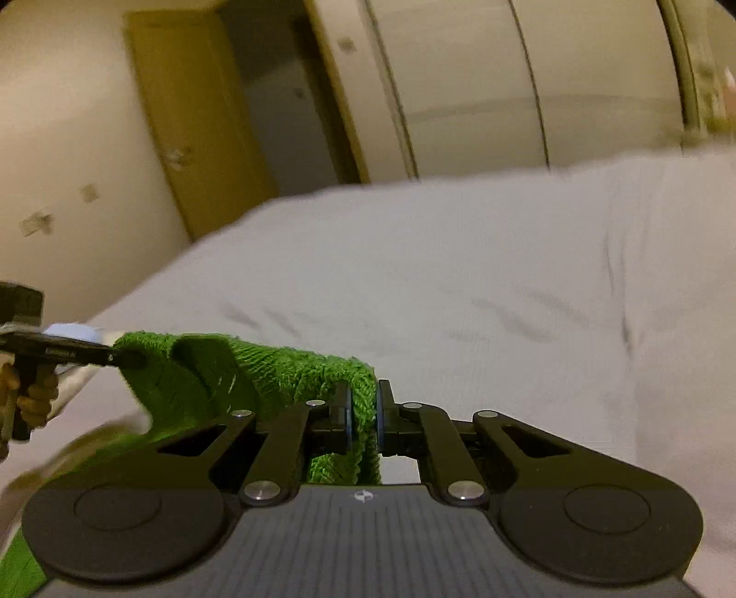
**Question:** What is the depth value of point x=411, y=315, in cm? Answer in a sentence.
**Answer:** The camera is 37.8 centimeters from point x=411, y=315.

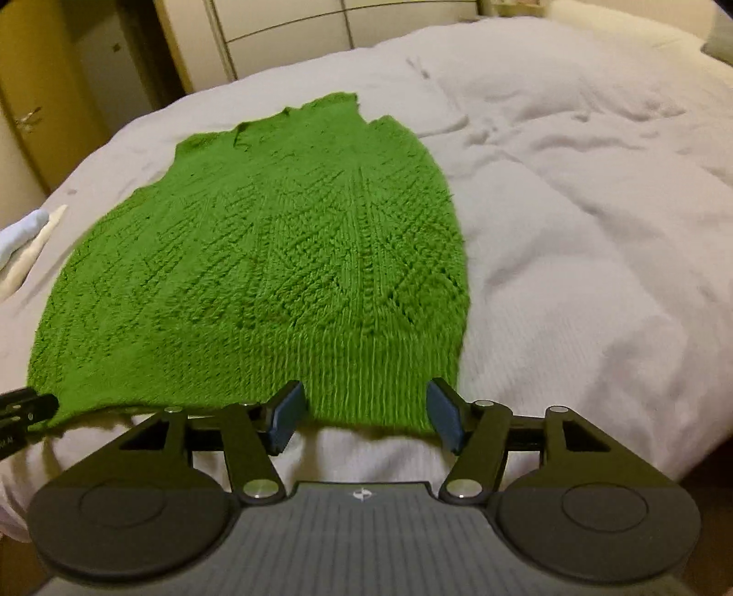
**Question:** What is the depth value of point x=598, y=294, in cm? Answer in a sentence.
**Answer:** The camera is 16.3 centimeters from point x=598, y=294.

